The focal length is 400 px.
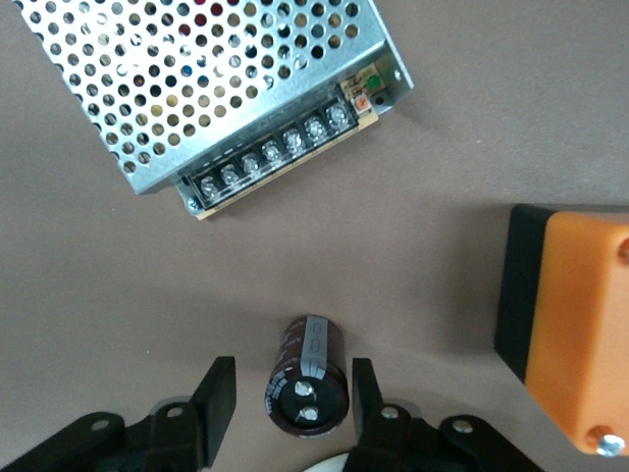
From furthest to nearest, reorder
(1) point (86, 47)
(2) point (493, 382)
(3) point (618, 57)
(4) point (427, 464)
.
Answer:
1. (2) point (493, 382)
2. (3) point (618, 57)
3. (1) point (86, 47)
4. (4) point (427, 464)

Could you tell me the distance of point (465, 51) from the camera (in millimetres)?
155

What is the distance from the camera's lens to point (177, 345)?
7.25 inches

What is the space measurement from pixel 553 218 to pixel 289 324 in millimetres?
114

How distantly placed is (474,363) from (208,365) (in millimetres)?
124

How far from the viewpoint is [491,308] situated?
0.174 m

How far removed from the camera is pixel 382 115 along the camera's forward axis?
0.159m

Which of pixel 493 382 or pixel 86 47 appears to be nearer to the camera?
pixel 86 47

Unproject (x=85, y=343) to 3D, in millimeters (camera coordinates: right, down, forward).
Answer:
(-109, 51, 186)

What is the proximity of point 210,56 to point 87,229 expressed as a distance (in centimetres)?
10.2

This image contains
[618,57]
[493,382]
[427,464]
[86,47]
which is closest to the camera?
[427,464]

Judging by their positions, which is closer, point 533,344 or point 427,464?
point 427,464

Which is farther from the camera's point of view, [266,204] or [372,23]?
[266,204]

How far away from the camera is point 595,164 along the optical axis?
161mm

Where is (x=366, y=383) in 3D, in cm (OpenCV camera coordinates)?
(1.8, 5.2, 13.7)

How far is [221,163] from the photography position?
14.8cm

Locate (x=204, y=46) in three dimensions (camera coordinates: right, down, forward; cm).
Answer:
(-3.4, -5.8, 12.2)

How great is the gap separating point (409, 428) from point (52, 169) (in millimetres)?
174

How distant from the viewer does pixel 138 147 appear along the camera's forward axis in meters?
0.128

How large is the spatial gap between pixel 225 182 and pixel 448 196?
91 mm

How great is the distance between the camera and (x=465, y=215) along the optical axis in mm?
167

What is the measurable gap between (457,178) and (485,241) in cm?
3.0

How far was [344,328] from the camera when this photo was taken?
0.179 metres
